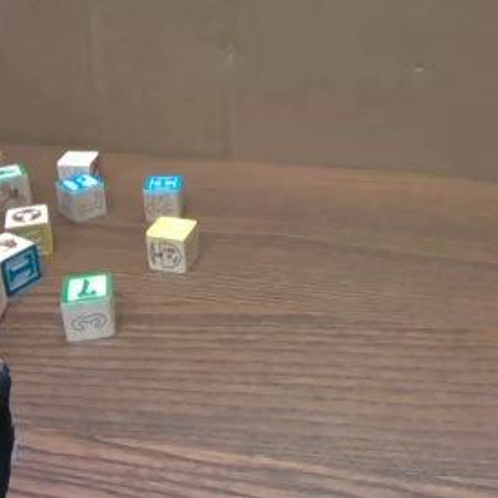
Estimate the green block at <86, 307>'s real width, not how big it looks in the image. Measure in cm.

3.2

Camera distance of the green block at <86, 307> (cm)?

36.8

